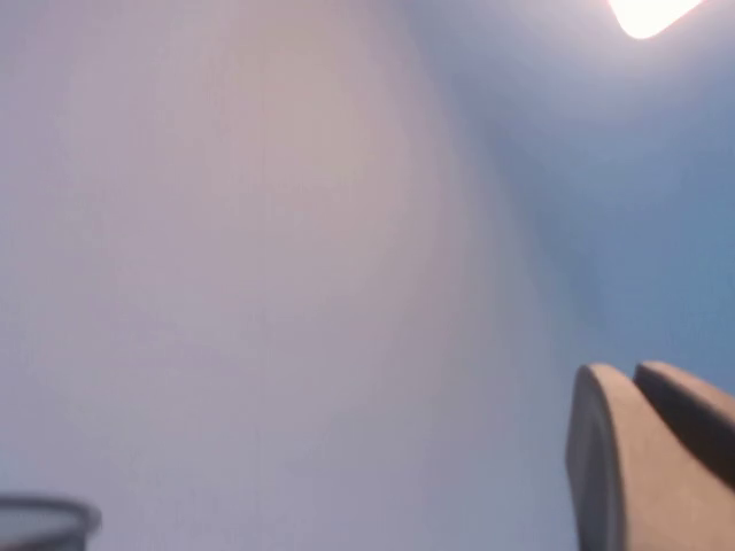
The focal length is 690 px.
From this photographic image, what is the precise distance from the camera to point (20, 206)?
729 mm

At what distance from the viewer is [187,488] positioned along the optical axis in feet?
2.50

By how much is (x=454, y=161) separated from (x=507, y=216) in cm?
10.1

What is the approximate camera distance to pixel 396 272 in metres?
0.85

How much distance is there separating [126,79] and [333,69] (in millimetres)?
238

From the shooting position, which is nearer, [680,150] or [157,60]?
[157,60]

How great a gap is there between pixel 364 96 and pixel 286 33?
11.7cm

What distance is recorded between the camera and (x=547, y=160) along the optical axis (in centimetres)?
94.3

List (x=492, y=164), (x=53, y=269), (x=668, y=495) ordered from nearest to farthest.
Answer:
1. (x=668, y=495)
2. (x=53, y=269)
3. (x=492, y=164)

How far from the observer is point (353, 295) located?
829 millimetres

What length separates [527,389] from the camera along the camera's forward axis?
34.99 inches

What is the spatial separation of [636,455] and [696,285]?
945 mm

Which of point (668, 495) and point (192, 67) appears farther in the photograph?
point (192, 67)

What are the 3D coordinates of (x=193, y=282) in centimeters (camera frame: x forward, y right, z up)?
(77.5, -19.0, 0.8)

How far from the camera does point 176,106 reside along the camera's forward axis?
0.78m

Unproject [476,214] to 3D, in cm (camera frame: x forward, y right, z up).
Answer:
(89.9, 14.3, 9.9)

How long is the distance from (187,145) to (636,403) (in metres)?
0.74

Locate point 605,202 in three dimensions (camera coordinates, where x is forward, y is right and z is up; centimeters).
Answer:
(96.1, 33.0, 12.1)

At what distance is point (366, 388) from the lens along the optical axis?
0.82 meters

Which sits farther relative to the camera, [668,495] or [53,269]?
[53,269]

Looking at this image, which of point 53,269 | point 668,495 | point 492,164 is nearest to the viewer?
point 668,495

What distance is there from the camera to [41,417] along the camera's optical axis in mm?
737

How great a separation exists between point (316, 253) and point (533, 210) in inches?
12.16
